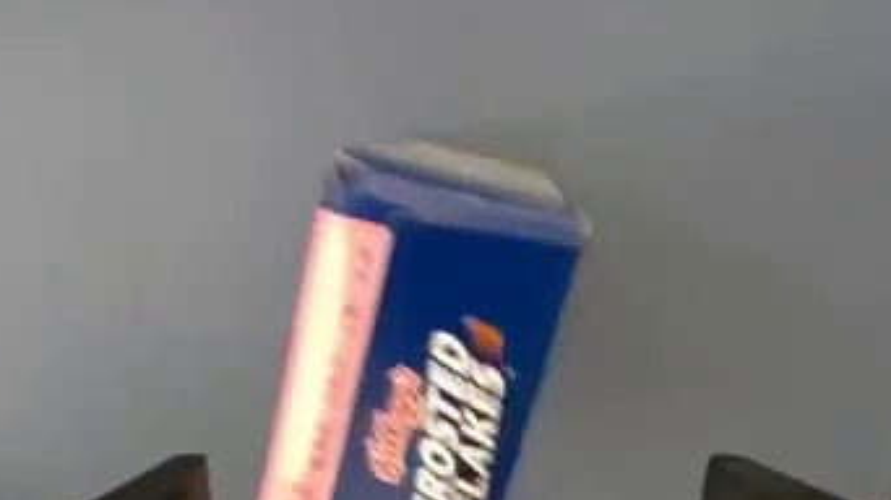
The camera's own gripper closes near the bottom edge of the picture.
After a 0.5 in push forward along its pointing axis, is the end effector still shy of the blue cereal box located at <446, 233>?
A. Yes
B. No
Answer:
A
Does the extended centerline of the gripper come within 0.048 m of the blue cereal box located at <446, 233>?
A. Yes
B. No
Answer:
A
